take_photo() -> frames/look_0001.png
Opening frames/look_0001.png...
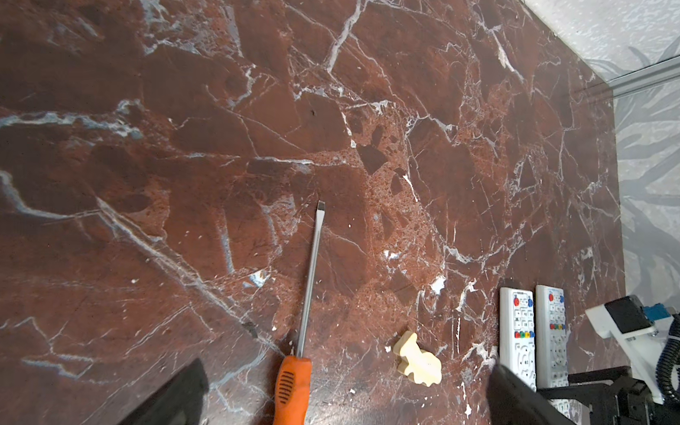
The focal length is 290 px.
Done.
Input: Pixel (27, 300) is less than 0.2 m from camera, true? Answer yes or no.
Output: yes
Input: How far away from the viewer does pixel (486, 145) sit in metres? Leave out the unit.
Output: 0.340
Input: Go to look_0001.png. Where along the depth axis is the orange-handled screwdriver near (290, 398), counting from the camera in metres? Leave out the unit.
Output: 0.173
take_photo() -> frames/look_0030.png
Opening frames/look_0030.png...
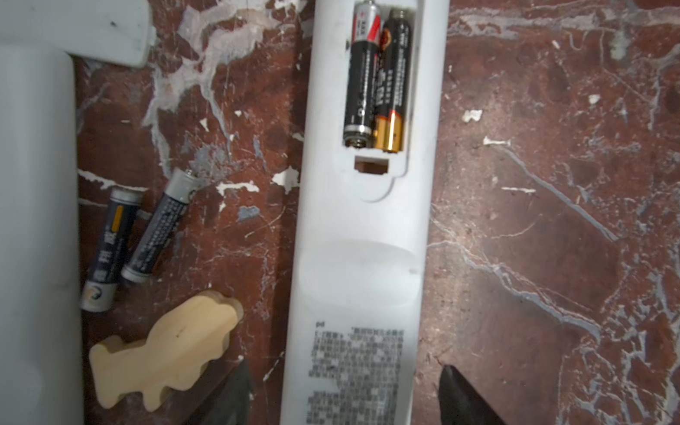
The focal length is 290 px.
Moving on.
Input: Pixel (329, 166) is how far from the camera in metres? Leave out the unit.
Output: 0.101
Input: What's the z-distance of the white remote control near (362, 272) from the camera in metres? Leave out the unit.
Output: 0.101
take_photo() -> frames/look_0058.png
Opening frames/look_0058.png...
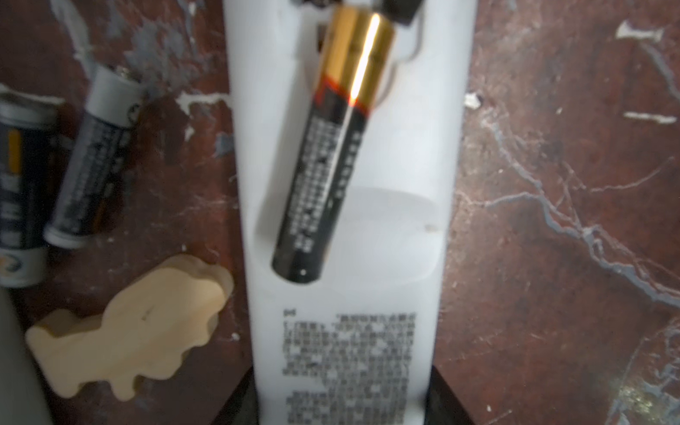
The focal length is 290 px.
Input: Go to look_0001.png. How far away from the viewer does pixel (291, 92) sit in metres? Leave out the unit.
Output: 0.211
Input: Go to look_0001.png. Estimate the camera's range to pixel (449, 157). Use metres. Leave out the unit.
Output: 0.301
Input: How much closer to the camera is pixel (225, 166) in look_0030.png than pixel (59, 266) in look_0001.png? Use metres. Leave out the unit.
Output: 0.021
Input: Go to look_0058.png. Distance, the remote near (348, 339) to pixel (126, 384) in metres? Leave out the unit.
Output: 0.068
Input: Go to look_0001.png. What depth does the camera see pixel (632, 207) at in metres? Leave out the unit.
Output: 0.626
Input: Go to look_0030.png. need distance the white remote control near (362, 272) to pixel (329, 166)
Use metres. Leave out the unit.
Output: 0.036
